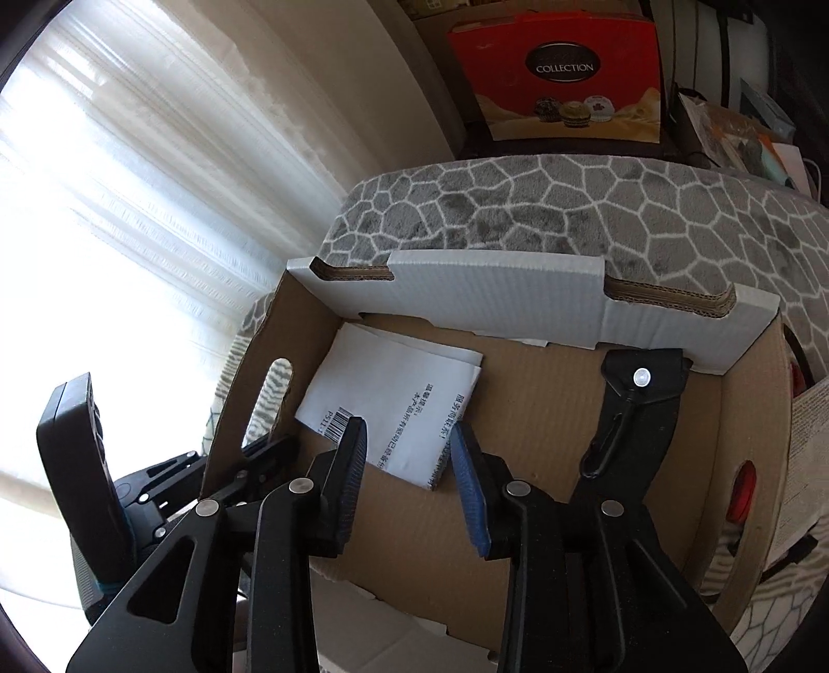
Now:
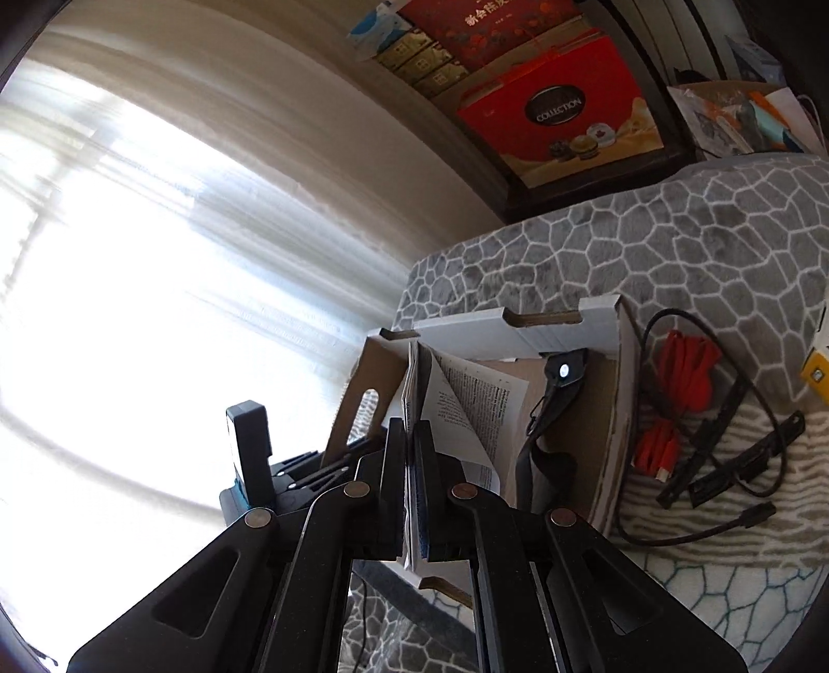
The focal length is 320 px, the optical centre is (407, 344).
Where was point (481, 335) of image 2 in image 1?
[526, 296]
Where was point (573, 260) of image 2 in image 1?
[622, 219]
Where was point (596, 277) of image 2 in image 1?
[657, 249]
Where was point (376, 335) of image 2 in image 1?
[303, 269]
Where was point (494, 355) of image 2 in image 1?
[513, 332]
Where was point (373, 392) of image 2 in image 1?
[285, 364]
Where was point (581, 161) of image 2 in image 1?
[565, 127]
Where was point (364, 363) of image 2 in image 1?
[277, 312]
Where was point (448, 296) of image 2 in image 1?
[414, 229]
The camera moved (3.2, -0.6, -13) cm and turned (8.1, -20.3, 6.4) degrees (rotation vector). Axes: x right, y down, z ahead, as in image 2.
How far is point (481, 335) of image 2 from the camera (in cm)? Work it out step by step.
Same point in image 1: (526, 296)
Lens distortion: small
With the camera's turn undone = (526, 296) rotated by (-8.1, 20.3, -6.4) degrees = (673, 313)
Parallax in x = 673 - 481 = 192 px
Pixels from centre = 673 - 407 = 266 px
Depth = (focal length * move right - pixels from centre * move ahead) / parallax = (320 * 3.2 - 266 * (-13)) / 192 = (1024 - (-3458)) / 192 = 4482 / 192 = 23.3 cm
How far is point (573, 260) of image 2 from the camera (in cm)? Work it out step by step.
Same point in image 1: (622, 219)
Lens distortion: too large to triangulate
Depth by eye ~ 24.1 cm
